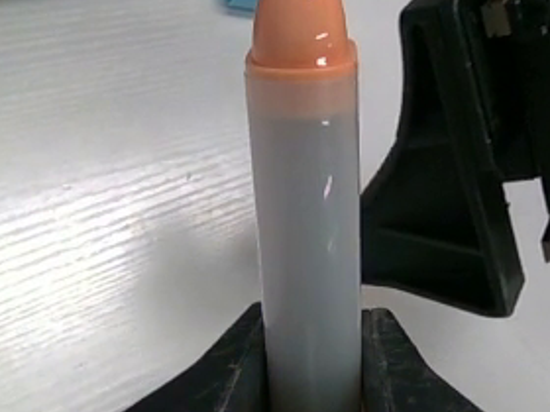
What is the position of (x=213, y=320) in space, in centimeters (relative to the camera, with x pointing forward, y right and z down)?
(31.2, -2.4, 4.6)

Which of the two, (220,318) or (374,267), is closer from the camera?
(374,267)

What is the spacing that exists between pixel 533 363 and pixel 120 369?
198mm

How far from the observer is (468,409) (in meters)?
0.09

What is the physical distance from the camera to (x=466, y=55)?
0.644 ft

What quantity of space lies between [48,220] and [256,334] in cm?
20.3

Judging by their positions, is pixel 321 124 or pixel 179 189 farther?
pixel 179 189

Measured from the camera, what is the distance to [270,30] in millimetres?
93

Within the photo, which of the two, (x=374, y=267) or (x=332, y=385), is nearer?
(x=332, y=385)

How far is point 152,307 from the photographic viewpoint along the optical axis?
305 millimetres

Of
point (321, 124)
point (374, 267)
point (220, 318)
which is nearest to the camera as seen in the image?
point (321, 124)

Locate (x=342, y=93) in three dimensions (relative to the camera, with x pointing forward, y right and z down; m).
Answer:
(0.093, 0.008, -0.014)

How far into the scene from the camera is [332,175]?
3.79 inches

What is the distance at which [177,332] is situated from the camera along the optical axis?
305 millimetres

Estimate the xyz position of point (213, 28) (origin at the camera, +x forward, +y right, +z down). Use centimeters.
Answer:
(37.8, -2.9, -8.5)

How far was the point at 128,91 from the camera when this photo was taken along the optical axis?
344mm

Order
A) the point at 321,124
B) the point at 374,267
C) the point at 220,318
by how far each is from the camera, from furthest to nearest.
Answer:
the point at 220,318
the point at 374,267
the point at 321,124

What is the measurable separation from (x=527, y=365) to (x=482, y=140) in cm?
19.5

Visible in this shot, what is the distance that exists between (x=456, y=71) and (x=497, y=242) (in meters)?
0.06

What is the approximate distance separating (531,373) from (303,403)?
0.936 feet

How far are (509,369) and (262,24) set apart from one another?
304 mm

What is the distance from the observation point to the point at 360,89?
39.8 centimetres

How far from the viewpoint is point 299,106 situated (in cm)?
9.2
